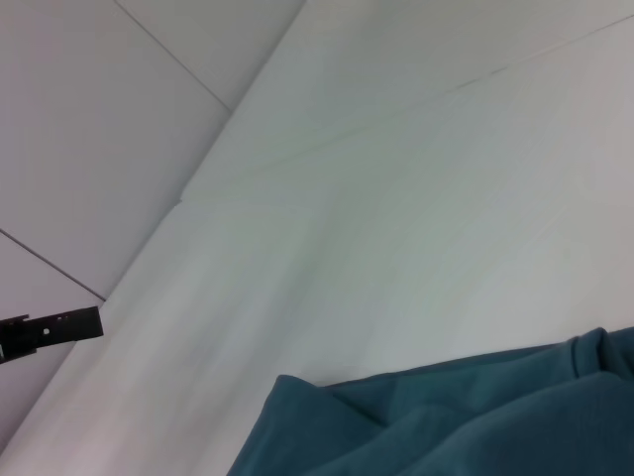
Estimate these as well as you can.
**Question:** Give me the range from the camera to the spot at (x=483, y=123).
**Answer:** about 0.434 m

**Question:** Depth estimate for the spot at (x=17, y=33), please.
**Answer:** about 0.830 m

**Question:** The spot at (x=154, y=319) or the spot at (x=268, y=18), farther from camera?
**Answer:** the spot at (x=268, y=18)

